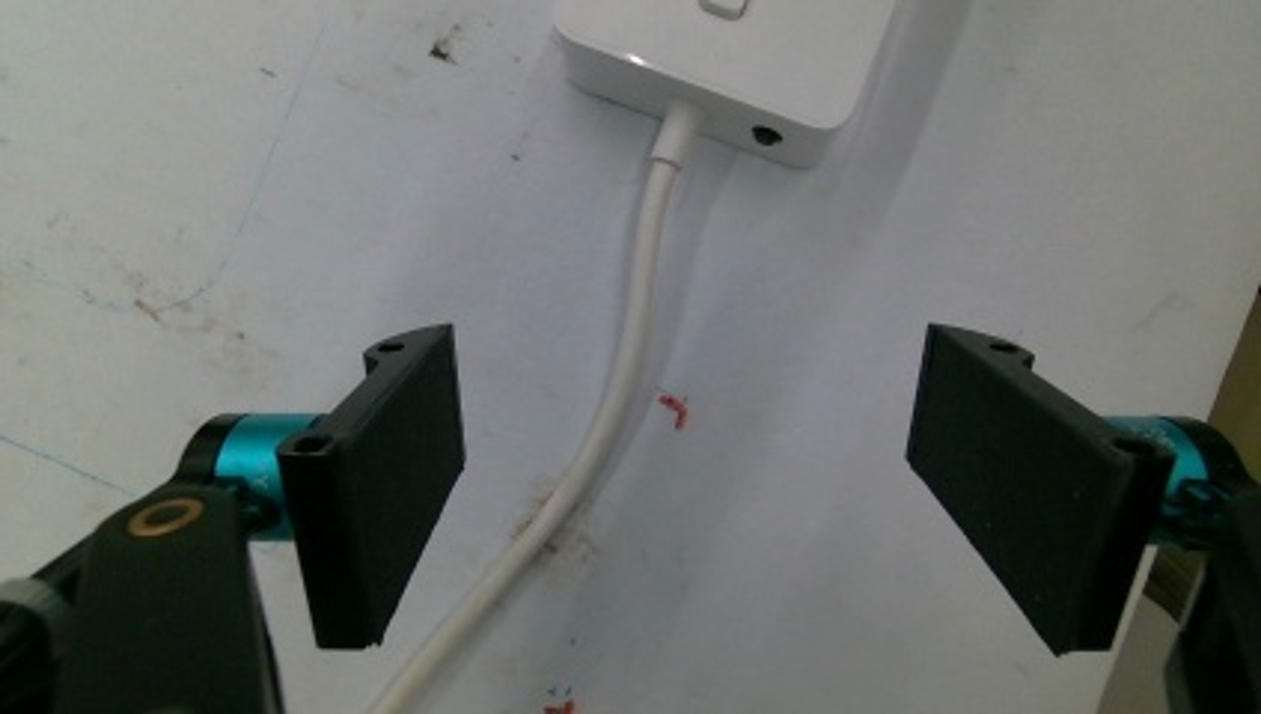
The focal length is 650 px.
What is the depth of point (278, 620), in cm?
19.7
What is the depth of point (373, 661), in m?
0.195
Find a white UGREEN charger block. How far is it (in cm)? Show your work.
Location: (768, 60)
Edges: (578, 83), (860, 83)
Apparent span = 860 − 578 = 282 px
True span ≈ 8.1 cm
Depth = focal length × true span / apparent span = 650 × 8.1 / 282 = 18.7 cm
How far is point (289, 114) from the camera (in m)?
0.209
